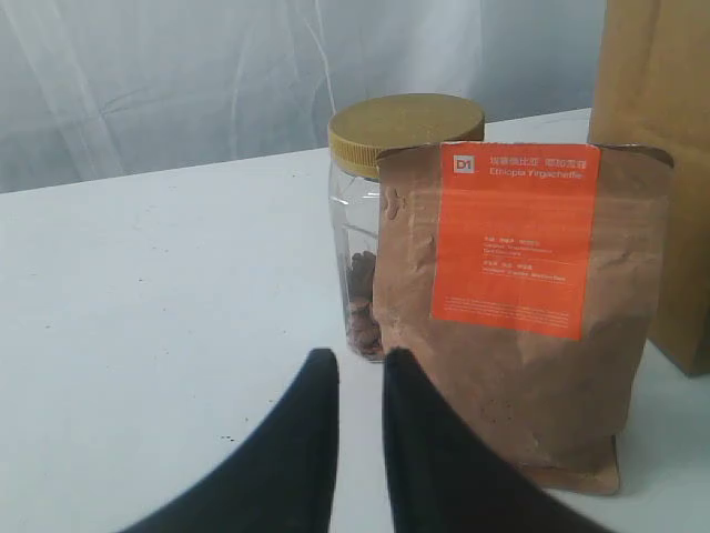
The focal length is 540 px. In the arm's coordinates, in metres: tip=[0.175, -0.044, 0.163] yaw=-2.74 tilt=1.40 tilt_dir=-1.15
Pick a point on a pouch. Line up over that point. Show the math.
Pouch: pixel (521, 322)
Where the gripper would land: below the picture
Gap right in the picture ~ 0.071 m
Gap up in the picture ~ 0.111 m
Picture right, in the arm's axes = (cos(yaw), sin(yaw)) = (cos(-2.74), sin(-2.74)) = (-0.920, -0.391)
Picture up, in the arm's axes = (-sin(yaw), cos(yaw)) = (0.391, -0.920)
Move = gap right * picture right + gap up * picture up = 0.071 * (-0.920, -0.391) + 0.111 * (0.391, -0.920) = (-0.022, -0.130) m
Goal = tip + move = (0.175, -0.044) + (-0.022, -0.130) = (0.153, -0.174) m
Distance to move = sqrt((-0.022)**2 + (-0.130)**2) = 0.132 m
Already lined up (within 0.02 m)? 0.132 >= 0.02, so no
